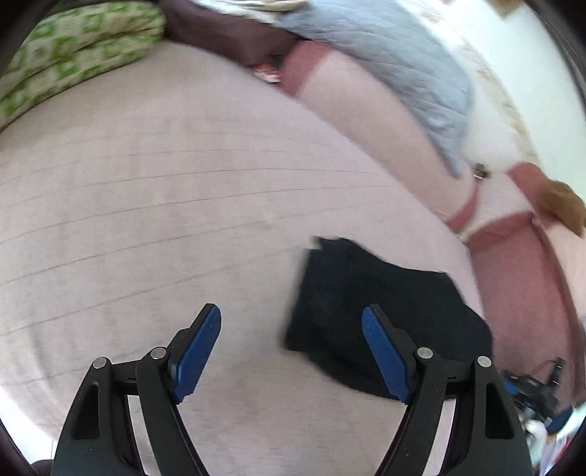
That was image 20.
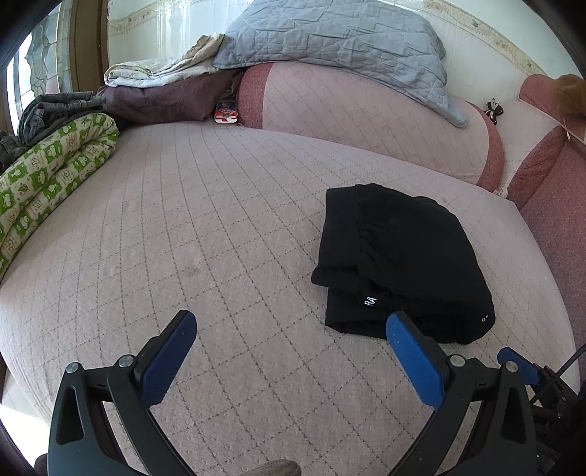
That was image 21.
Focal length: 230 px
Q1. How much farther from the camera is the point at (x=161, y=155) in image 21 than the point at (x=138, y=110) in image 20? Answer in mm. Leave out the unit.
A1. 186

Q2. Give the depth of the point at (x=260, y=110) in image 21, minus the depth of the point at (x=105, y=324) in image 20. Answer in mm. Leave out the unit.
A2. 404

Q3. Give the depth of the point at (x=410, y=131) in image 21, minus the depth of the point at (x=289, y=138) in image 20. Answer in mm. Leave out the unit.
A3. 107

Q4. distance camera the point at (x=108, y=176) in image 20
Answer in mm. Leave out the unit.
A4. 148

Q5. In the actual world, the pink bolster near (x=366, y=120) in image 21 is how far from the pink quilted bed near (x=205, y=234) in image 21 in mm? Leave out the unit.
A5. 460

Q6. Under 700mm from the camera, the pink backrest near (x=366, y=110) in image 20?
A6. yep

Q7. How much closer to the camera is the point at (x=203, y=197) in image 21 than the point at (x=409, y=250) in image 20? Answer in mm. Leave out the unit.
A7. 74

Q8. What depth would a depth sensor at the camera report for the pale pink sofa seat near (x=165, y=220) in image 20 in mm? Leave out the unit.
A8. 165

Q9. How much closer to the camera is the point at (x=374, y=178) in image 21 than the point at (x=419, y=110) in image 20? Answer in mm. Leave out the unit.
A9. 83

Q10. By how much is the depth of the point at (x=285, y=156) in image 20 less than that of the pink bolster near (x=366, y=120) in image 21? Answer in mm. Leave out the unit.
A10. 157

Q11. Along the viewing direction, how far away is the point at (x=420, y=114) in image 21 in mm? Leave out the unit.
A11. 421

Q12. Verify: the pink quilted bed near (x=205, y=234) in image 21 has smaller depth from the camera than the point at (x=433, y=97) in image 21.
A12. yep

